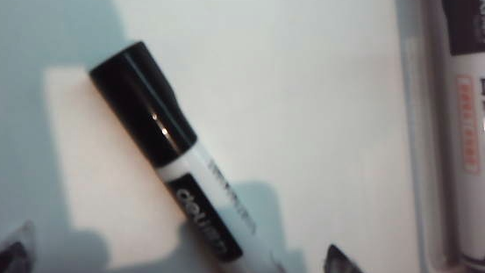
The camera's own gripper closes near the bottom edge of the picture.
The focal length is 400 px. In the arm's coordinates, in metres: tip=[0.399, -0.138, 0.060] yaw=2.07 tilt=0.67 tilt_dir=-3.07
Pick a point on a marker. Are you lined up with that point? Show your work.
Marker: at (177, 179)
Where the gripper would land if it went straight down: (155, 236)
Gap right in the picture: about 0.003 m
Gap up in the picture: about 0.018 m
Picture right, in the arm's axes = (cos(yaw), sin(yaw)) = (cos(2.07), sin(2.07)) = (-0.479, 0.878)
Picture up, in the arm's axes = (-sin(yaw), cos(yaw)) = (-0.878, -0.479)
Move = gap right * picture right + gap up * picture up = 0.003 * (-0.479, 0.878) + 0.018 * (-0.878, -0.479) = (-0.017, -0.006) m
New position = tip + move = (0.399, -0.138) + (-0.017, -0.006) = (0.382, -0.144) m
Distance to move = sqrt((-0.017)^2 + (-0.006)^2) = 0.018 m
Lined up (within 0.02 m)? 0.018 < 0.02, so yes
